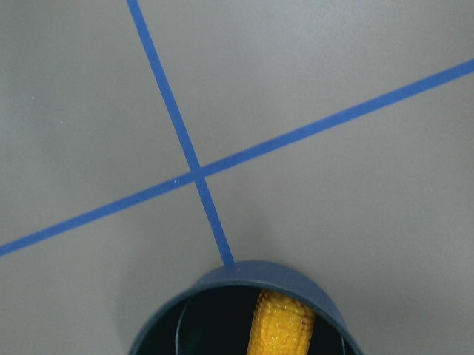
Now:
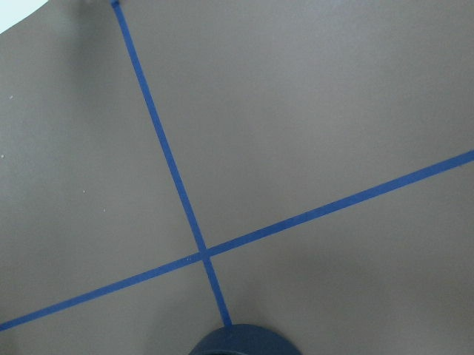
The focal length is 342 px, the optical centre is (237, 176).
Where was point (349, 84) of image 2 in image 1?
out of view
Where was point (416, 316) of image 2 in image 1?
out of view
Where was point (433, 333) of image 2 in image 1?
out of view
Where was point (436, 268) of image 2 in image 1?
out of view
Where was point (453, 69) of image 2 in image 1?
out of view
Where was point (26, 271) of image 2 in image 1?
out of view
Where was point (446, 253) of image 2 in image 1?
out of view
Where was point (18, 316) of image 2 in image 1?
out of view
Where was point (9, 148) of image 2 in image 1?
out of view
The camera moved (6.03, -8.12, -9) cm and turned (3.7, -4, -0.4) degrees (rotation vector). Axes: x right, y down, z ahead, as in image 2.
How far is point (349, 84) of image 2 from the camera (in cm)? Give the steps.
In image 1: out of view, so can't triangulate
Estimated depth ≈ 38.8 cm
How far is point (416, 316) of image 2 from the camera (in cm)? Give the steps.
In image 1: out of view, so can't triangulate
Estimated depth ≈ 35.5 cm
